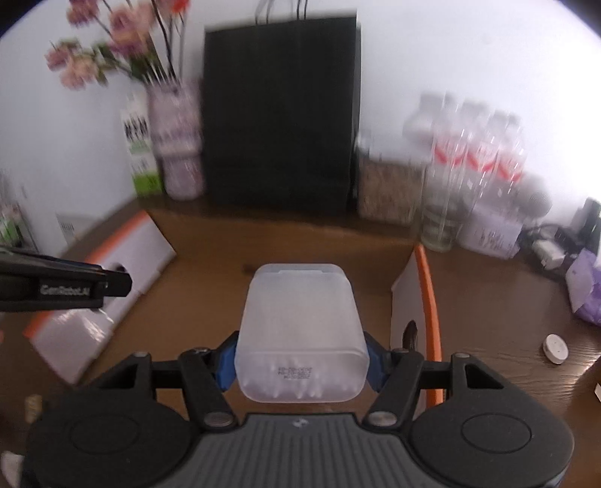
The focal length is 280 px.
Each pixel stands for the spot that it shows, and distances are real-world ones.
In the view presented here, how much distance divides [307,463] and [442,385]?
6.1 centimetres

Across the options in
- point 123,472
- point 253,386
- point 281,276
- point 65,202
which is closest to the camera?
point 123,472

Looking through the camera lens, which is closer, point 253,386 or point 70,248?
point 253,386

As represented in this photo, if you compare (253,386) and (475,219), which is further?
(475,219)

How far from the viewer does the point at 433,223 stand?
0.379 metres

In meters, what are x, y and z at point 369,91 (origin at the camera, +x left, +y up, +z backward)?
(-0.119, 0.312, -0.406)

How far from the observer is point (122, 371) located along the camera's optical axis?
7.3 centimetres

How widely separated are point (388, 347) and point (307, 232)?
13.9 cm

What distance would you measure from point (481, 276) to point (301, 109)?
0.352 meters

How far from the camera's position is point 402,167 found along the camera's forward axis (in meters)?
0.372

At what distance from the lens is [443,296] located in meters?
0.307

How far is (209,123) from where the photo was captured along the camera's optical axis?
40.6cm

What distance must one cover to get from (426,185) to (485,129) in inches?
6.52

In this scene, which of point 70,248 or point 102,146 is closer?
point 70,248

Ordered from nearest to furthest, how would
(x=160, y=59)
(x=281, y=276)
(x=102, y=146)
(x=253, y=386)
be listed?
(x=253, y=386), (x=281, y=276), (x=160, y=59), (x=102, y=146)

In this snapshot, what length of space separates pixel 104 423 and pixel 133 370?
0.033 metres

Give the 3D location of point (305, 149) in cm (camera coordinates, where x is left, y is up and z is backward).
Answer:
(-0.6, 18.3, -39.4)

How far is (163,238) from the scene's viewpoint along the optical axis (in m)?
0.336

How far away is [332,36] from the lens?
10.84 inches

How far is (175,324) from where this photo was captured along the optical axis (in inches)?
10.60

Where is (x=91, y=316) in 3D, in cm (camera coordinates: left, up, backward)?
(21.6, -4.7, -22.6)

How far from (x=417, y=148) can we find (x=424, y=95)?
11.4 cm

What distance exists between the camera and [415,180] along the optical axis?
1.247ft
